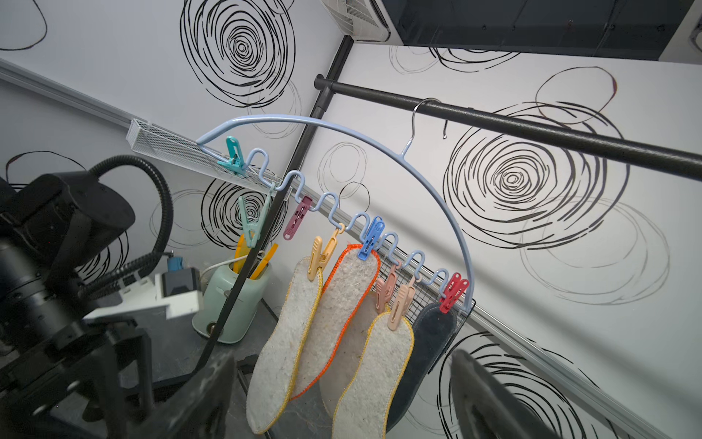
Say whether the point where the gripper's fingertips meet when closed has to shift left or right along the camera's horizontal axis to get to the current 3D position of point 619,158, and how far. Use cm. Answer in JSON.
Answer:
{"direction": "right", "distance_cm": 22.7}

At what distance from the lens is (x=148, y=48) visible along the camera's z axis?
0.553 metres

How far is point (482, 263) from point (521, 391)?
0.248 meters

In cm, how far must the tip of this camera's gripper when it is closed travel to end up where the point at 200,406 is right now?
4.9

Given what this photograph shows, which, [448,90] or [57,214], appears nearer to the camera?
[57,214]

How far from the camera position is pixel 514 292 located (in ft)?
1.719

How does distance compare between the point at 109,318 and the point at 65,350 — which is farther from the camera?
the point at 109,318

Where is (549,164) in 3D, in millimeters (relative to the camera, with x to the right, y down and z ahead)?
(433, -107, 515)

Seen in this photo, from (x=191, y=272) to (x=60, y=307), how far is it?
0.331ft

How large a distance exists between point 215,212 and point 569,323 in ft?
3.135

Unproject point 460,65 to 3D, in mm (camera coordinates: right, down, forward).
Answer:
(310, -381, 653)

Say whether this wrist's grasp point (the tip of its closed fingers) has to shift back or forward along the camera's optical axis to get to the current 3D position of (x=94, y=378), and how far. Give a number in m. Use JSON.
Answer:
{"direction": "forward", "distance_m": 0.104}

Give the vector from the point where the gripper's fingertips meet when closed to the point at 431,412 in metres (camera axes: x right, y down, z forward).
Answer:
(0.209, 0.383, 0.493)

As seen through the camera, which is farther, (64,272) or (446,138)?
(446,138)

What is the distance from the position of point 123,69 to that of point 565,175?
963 mm

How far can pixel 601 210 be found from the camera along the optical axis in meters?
0.460

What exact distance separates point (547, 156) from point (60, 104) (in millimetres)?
1012

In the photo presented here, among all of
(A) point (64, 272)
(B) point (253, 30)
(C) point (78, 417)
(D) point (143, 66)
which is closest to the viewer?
(A) point (64, 272)

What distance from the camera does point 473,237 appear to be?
58.2 cm

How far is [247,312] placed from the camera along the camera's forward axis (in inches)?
25.18

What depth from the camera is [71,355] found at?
7.98 inches

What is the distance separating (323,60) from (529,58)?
0.616 metres

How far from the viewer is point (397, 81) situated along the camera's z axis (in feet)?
2.496

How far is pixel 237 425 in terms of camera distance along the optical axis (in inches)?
19.01

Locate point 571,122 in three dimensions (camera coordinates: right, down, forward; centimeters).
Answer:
(46.8, -18.5, 50.3)

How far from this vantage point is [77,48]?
1.589 ft

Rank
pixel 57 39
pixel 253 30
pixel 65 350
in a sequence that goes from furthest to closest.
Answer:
pixel 253 30, pixel 57 39, pixel 65 350
